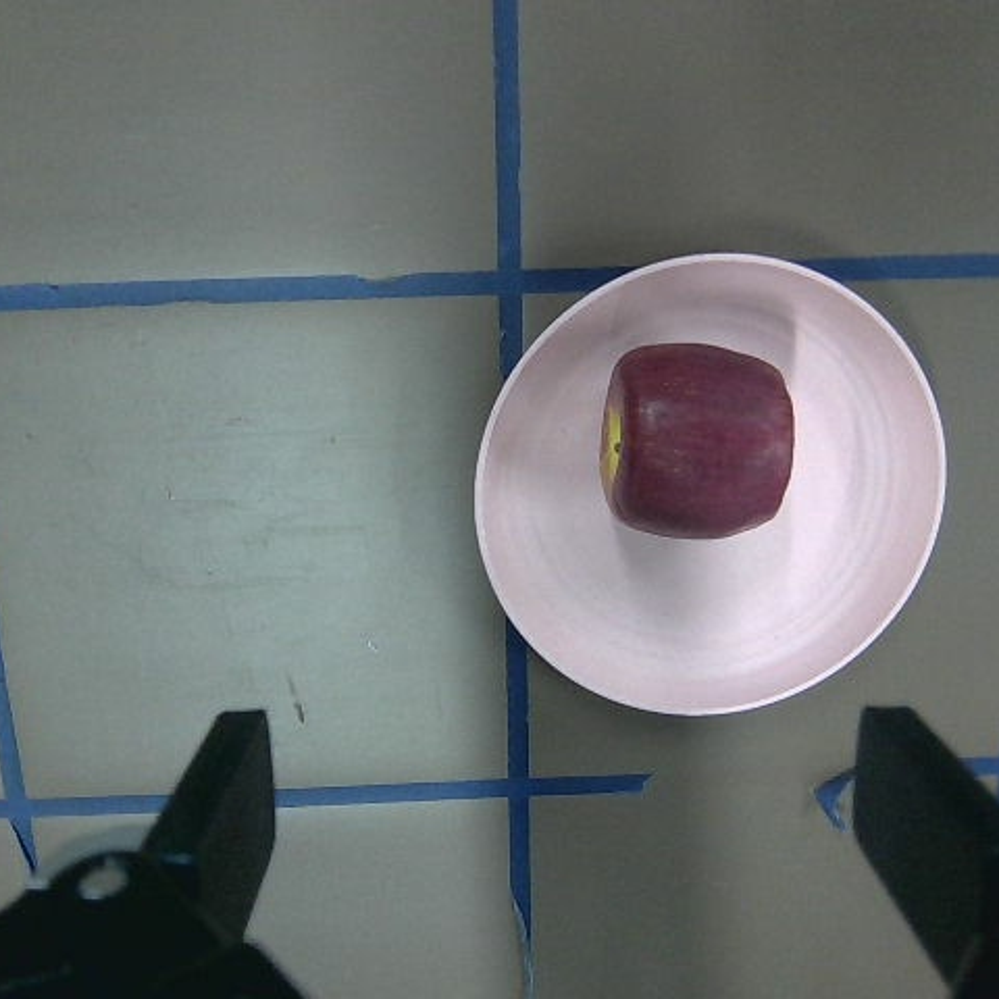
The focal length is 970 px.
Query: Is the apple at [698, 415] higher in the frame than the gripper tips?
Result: Yes.
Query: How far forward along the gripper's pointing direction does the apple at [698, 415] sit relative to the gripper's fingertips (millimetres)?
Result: The apple at [698, 415]: 197 millimetres.
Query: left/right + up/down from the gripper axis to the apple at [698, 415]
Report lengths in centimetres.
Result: Go 5.7 centimetres to the right and 2.8 centimetres up.
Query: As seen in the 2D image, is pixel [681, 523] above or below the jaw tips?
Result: Pixel [681, 523] appears above the jaw tips in the 2D image.
